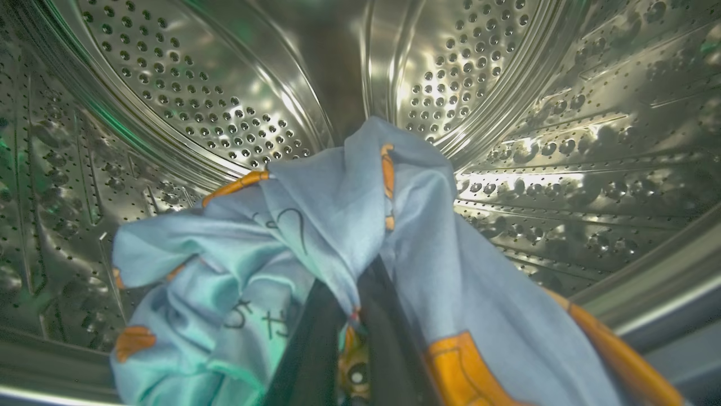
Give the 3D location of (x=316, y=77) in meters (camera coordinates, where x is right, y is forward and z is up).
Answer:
(-0.045, 0.296, 0.126)

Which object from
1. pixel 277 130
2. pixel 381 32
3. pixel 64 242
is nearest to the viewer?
pixel 64 242

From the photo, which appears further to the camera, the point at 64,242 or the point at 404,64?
the point at 404,64

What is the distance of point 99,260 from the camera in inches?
8.44

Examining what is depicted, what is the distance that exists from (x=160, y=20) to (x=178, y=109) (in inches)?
3.62

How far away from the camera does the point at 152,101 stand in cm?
30.6

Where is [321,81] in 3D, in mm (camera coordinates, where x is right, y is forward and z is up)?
(-40, 299, 123)

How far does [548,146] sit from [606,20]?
0.12m

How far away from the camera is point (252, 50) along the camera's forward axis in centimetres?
28.6

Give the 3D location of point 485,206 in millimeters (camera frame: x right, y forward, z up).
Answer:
(139, 303, -12)

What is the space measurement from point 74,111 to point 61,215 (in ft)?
0.38

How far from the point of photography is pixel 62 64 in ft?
0.83

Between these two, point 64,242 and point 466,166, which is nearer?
point 64,242

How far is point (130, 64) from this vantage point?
28.1cm

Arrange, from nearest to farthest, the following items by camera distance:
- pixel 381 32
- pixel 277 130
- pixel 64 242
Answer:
pixel 64 242 → pixel 381 32 → pixel 277 130

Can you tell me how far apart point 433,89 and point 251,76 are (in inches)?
8.08

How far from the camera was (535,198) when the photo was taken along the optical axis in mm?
262

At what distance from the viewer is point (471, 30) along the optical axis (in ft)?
0.94

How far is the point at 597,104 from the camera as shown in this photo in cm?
23.5

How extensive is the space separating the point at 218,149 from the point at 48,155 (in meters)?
0.16

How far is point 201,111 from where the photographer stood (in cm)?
32.2

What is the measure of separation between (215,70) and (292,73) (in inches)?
3.29
